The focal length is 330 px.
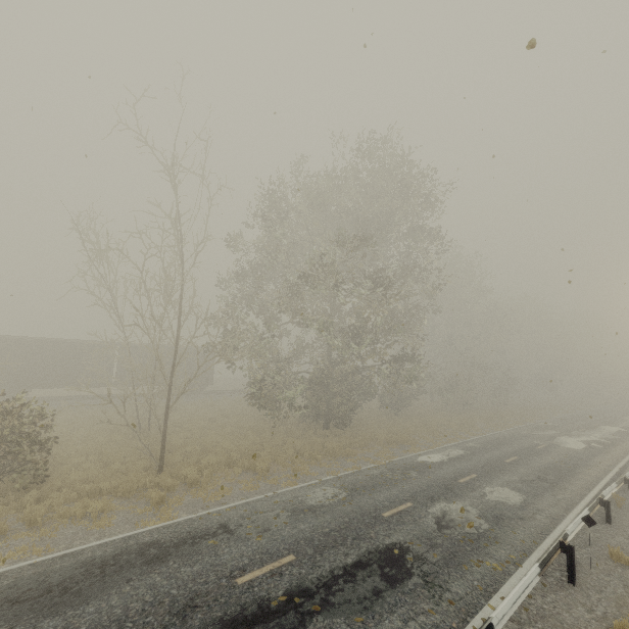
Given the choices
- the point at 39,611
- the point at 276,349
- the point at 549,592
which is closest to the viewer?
the point at 39,611

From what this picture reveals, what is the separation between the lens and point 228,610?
620cm

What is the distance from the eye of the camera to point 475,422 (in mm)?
28465

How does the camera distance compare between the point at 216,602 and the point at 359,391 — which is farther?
the point at 359,391

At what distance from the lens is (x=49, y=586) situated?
666 cm

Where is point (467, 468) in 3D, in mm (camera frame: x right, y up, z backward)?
(7239, -7304, -15336)

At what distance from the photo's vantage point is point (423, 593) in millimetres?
6959

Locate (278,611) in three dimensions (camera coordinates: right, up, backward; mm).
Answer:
(-696, -5722, -6238)

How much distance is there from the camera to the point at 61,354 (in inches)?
1027

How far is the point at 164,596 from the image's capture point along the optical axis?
21.2 ft

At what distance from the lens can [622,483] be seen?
1423 cm

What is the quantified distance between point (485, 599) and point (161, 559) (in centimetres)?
733

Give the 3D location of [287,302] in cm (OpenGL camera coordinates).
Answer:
(-157, 66, -1907)

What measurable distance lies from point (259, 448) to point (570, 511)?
13.5 metres

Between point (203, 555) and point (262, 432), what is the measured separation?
507 inches

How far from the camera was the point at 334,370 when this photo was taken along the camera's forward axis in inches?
886

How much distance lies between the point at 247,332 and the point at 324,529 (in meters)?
12.3

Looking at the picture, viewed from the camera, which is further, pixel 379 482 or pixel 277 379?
pixel 277 379

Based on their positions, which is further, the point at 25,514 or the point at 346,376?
the point at 346,376

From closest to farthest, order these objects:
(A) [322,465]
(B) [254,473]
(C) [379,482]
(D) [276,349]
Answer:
(C) [379,482] < (B) [254,473] < (A) [322,465] < (D) [276,349]

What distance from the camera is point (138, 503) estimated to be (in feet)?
35.7

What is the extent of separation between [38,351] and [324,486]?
2516 centimetres
